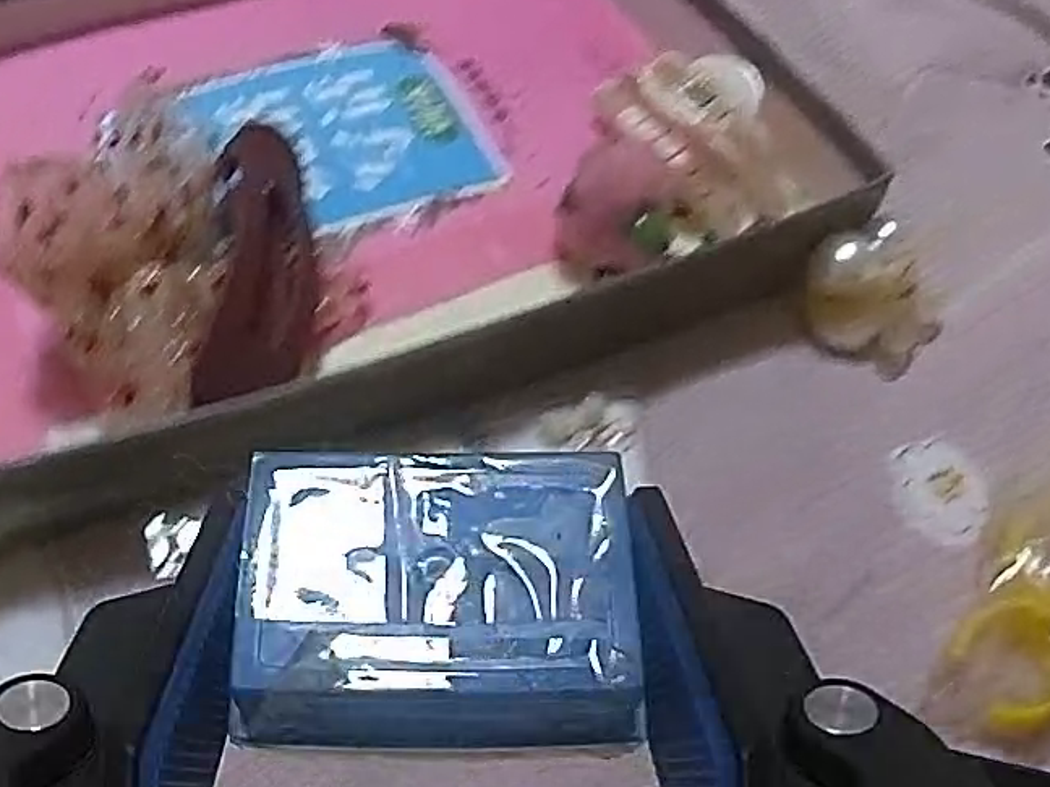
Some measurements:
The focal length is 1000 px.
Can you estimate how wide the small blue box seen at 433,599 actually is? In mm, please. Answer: 41 millimetres
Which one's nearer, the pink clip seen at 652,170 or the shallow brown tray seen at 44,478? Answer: the shallow brown tray
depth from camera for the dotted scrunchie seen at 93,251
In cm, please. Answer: 25.7 centimetres
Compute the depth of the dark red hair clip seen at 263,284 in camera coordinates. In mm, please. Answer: 264 millimetres
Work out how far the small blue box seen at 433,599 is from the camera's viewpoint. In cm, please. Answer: 9.5 centimetres
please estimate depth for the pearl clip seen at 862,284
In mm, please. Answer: 283 millimetres
